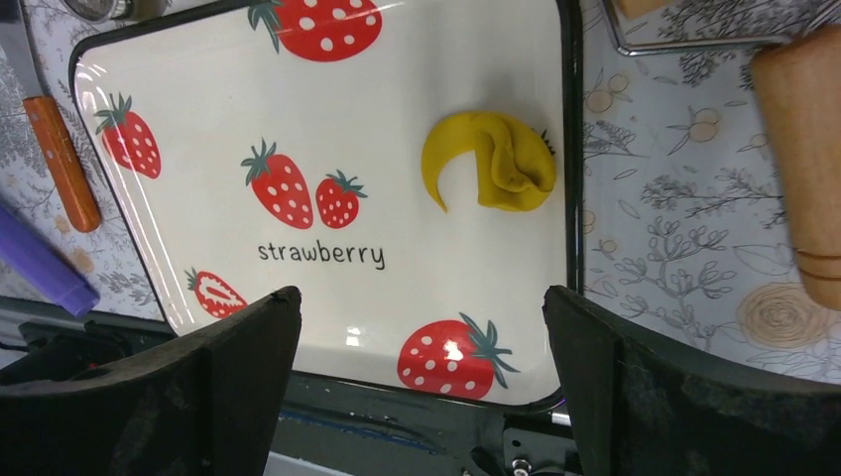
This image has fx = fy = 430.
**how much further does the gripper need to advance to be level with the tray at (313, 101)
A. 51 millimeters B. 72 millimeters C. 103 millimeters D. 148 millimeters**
D.

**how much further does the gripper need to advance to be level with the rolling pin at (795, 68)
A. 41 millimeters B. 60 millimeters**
B.

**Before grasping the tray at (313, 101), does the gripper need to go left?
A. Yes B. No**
A.

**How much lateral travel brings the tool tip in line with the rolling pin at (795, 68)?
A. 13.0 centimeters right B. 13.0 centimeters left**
A.

